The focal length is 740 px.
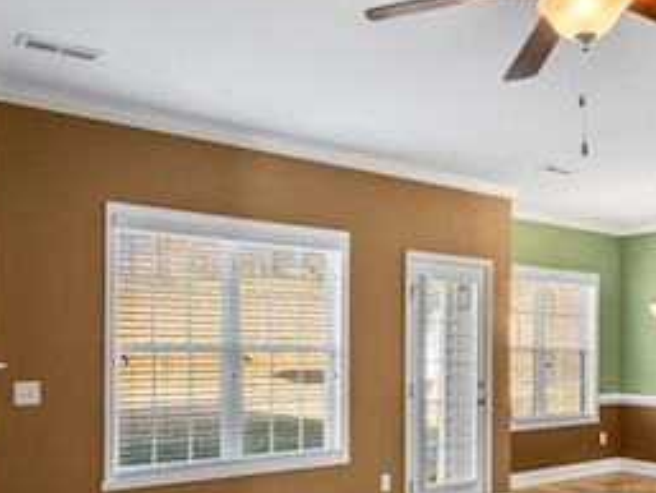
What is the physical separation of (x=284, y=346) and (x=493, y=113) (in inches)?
78.5

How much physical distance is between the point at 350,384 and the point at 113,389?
1.68 m

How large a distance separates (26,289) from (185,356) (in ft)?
3.19

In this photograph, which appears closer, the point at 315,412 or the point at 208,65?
the point at 208,65

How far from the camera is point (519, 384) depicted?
7206 millimetres

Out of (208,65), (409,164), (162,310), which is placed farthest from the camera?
(409,164)

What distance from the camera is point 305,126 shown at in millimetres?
4795

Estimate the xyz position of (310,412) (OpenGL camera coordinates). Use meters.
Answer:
(-0.12, -1.17, -5.05)

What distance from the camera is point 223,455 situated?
464 centimetres

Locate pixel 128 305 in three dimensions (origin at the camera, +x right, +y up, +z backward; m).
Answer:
(-1.17, -0.37, -4.45)

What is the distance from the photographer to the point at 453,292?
19.4 feet

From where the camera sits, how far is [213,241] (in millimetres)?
4784

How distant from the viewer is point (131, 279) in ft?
14.7

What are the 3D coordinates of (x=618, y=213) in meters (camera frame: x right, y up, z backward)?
(3.01, 0.32, -7.56)

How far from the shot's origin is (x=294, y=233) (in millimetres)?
5083

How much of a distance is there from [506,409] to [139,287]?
3.30 metres

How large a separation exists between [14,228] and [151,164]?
874 millimetres

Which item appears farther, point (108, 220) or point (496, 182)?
point (496, 182)

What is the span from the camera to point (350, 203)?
5413mm

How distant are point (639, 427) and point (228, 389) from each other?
5335 mm

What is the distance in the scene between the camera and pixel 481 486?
19.2ft

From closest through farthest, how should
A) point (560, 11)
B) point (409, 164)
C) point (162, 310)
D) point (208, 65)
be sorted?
point (560, 11), point (208, 65), point (162, 310), point (409, 164)
